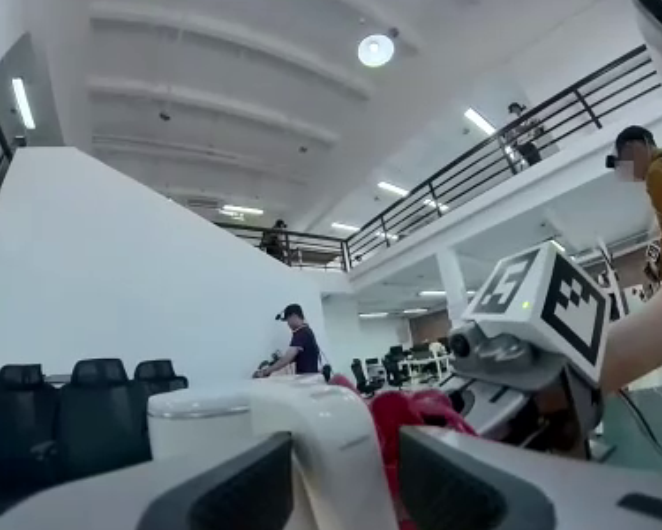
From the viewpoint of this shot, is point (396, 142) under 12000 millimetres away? Yes.
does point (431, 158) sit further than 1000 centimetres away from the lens No.
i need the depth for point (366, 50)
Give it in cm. 357.4 centimetres.
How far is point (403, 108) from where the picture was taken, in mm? 5798 millimetres.
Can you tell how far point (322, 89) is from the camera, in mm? 5580 millimetres.
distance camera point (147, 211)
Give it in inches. 114.1 inches.
